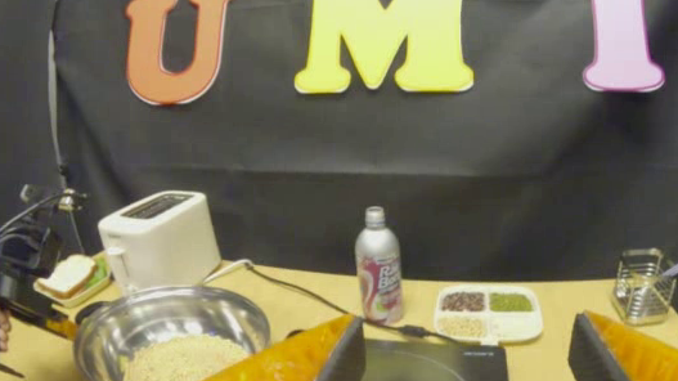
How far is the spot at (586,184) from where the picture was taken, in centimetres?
69.3 cm.
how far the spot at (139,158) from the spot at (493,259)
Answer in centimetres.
88.8 cm.
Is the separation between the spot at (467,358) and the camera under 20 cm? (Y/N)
N.
